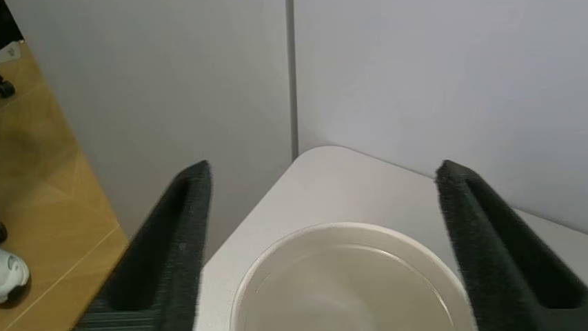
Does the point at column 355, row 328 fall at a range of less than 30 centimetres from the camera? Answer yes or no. Yes.
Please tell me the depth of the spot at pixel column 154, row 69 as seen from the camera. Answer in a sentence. The distance from the camera to the spot at pixel column 154, row 69 is 47.0 centimetres.
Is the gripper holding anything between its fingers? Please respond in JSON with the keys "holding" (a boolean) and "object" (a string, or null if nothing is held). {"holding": false, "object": null}
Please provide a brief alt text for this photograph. Gripper above a pale round object
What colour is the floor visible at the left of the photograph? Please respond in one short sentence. The floor is a yellowish brown.
